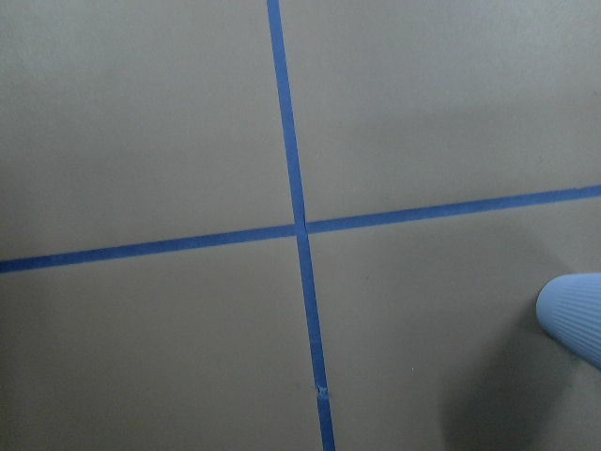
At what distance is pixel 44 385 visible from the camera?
35.6 cm

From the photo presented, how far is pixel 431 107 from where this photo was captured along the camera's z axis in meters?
0.370

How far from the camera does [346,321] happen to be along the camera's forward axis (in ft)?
1.195

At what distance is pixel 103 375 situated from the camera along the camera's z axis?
0.357 metres

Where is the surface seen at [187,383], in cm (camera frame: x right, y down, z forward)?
(-9.3, 12.8, 35.9)

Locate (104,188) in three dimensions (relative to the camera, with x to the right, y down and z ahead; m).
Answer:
(-0.162, -0.033, 0.360)

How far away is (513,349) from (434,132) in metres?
0.194

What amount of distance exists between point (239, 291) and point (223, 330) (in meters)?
0.035

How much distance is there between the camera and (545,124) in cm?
37.2

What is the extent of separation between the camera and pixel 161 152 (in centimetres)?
36.2

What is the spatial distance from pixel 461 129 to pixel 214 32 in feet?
0.732

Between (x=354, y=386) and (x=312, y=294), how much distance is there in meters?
0.084

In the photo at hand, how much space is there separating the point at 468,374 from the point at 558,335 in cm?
7.7

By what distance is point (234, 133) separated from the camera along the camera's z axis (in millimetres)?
364

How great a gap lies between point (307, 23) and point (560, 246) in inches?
11.23

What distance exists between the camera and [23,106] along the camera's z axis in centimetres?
35.9

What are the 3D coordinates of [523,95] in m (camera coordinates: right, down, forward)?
(0.190, -0.113, 0.372)

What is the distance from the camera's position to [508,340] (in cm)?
36.8
